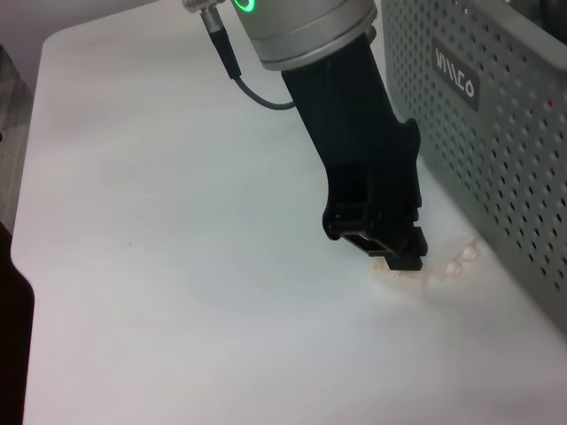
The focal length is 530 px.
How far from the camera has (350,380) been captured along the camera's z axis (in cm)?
29.7

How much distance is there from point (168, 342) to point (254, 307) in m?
0.057

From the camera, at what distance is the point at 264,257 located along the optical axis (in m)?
0.368

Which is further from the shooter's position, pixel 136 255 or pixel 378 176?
pixel 136 255

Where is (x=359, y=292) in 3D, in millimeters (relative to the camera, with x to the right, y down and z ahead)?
(43, 48, 333)

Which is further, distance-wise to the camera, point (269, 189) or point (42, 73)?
point (42, 73)

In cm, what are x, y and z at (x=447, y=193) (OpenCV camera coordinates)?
(10.9, -1.5, 36.9)

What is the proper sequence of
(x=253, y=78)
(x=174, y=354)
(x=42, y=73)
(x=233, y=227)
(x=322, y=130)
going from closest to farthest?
(x=322, y=130), (x=174, y=354), (x=233, y=227), (x=253, y=78), (x=42, y=73)

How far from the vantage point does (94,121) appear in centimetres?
52.9

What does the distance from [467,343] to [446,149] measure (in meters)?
0.118

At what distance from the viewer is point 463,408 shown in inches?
10.81

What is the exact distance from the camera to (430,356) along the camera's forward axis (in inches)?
11.70

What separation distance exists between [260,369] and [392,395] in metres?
0.076

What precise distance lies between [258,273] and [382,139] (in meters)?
0.143

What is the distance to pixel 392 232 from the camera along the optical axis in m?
0.277

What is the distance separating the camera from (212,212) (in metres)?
0.408

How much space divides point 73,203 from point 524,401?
0.363 m

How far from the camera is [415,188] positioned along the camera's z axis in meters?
0.288

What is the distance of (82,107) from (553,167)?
18.20 inches

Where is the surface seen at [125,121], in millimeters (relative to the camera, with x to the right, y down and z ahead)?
(-157, -90, 517)

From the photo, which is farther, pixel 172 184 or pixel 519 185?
pixel 172 184

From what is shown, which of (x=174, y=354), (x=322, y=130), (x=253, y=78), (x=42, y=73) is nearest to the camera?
(x=322, y=130)

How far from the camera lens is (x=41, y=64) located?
0.638 meters
